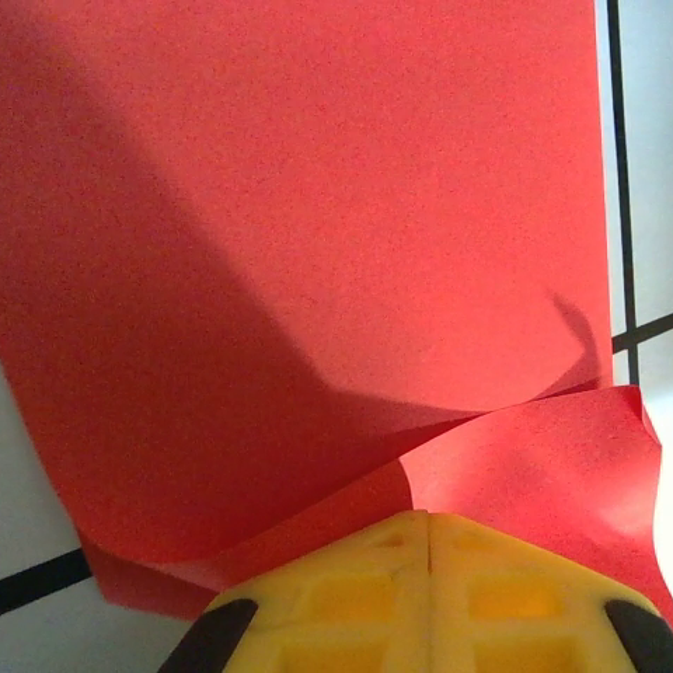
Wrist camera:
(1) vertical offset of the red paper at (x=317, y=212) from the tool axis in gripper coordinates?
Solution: 5.4 cm up
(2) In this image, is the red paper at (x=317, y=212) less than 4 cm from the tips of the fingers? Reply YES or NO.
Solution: NO
